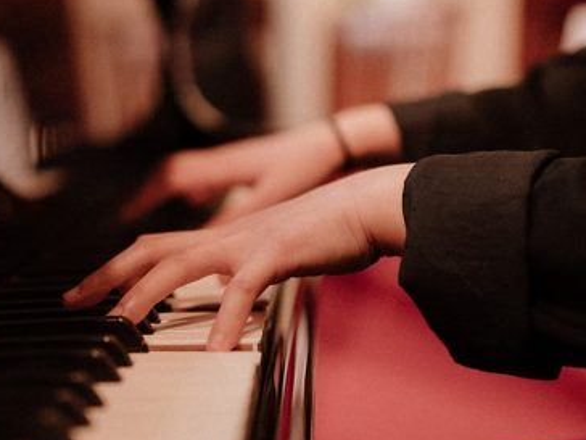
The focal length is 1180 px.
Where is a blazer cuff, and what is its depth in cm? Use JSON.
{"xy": [474, 255], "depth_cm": 50.9}
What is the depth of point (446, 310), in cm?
52.0
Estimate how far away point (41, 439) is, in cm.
44.9
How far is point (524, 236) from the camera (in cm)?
50.2
